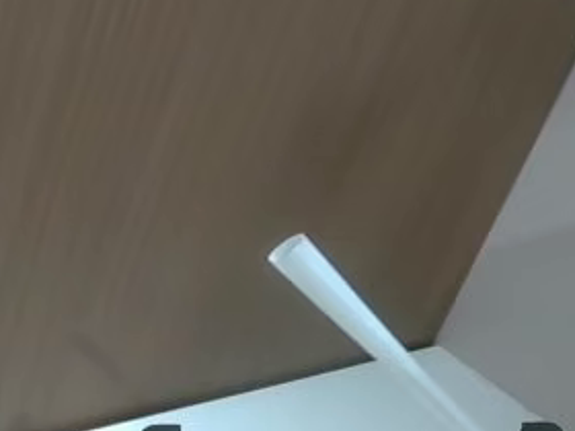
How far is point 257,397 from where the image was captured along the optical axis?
0.593 meters

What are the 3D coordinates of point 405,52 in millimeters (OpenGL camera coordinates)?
(78, 106, -540)

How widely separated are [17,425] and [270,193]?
0.201 meters

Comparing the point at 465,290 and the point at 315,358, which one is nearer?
the point at 315,358

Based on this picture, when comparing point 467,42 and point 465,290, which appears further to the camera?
point 465,290

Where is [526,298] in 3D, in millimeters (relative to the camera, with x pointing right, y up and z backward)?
(230, -80, -764)

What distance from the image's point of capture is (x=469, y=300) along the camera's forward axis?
0.801 meters

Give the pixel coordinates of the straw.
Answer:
(376, 333)

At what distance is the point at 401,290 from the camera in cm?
71.6

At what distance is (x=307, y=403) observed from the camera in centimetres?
61.3

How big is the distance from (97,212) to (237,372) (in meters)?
0.215

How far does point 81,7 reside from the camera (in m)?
0.352

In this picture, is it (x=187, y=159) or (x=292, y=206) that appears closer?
(x=187, y=159)

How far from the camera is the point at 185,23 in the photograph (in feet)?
1.302

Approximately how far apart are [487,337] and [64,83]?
0.548m

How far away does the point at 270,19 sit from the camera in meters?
0.435

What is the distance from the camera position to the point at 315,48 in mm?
472

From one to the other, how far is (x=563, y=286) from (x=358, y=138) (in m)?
0.307
